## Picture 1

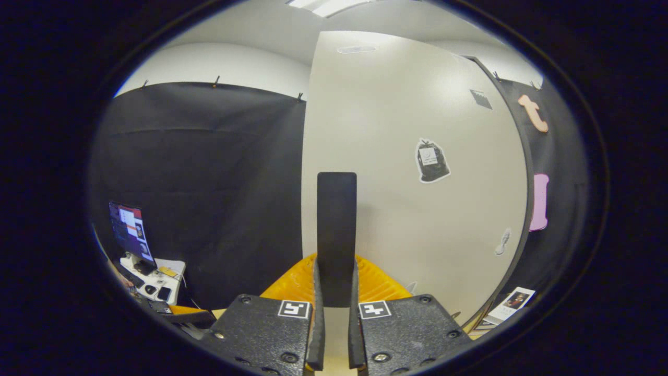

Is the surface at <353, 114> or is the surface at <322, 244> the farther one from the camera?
surface at <353, 114>

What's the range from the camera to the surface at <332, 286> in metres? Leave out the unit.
0.115

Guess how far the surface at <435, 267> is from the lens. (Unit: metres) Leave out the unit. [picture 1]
0.145

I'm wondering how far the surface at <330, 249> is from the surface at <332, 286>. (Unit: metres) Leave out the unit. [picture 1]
0.038

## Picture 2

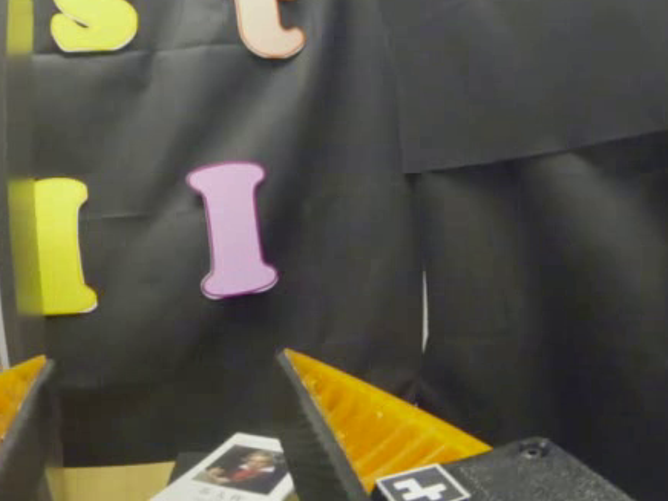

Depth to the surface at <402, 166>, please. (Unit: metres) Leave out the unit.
1.436

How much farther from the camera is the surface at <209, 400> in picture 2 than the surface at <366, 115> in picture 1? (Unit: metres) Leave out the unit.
0.982

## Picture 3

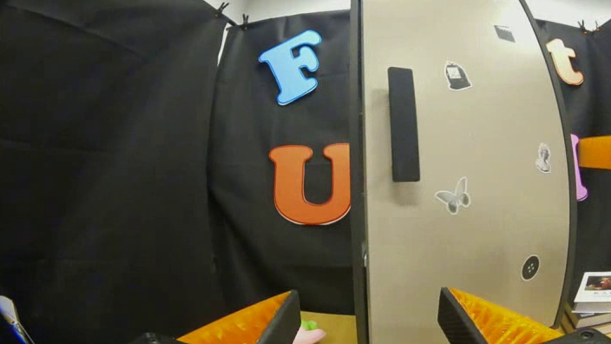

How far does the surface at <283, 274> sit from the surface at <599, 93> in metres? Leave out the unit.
1.384

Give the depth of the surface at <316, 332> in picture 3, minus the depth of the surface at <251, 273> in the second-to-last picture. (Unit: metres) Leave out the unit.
-0.640

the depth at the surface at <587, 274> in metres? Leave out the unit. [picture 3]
0.398

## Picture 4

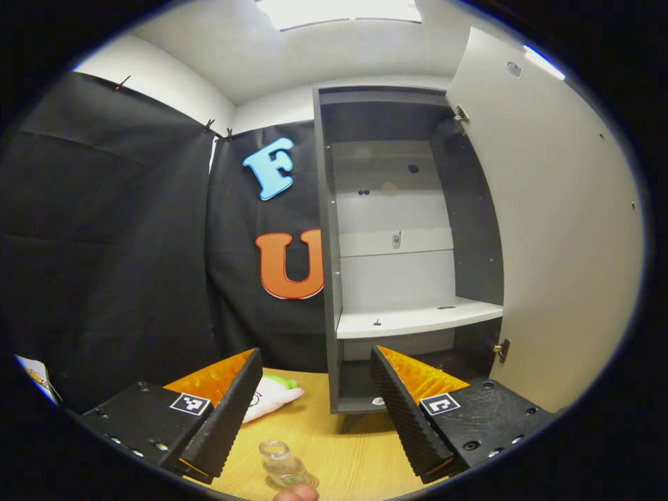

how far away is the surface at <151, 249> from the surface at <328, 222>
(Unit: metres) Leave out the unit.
0.687

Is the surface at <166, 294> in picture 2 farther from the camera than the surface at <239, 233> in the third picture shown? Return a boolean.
True

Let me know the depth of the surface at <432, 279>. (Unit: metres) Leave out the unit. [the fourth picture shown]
0.584

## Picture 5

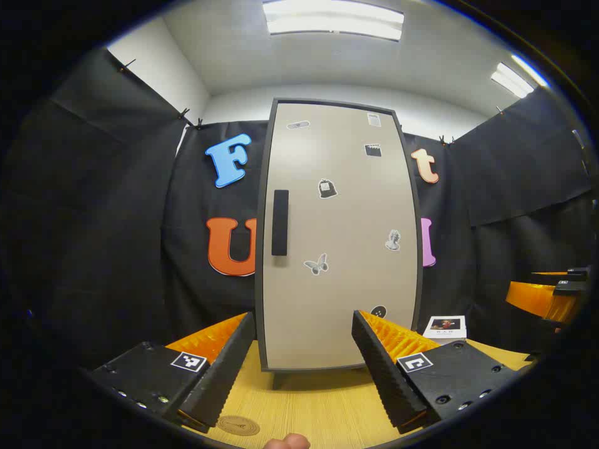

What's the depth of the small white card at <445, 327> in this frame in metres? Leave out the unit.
0.465

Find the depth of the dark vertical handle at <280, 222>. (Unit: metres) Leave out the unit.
0.392

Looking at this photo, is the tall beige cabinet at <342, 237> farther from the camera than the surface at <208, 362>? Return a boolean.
True

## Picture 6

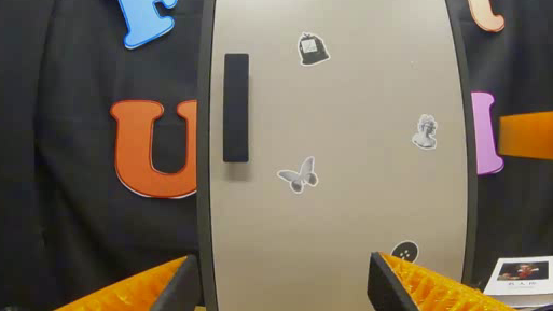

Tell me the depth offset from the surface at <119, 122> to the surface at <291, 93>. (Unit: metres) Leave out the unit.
-0.411

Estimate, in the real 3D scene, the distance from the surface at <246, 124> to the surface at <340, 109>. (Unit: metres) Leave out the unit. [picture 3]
0.330

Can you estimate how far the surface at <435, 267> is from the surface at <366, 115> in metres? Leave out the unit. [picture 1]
0.214

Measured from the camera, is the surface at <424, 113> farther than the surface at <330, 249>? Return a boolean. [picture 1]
True

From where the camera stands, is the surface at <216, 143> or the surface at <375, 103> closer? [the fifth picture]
surface at <216, 143>

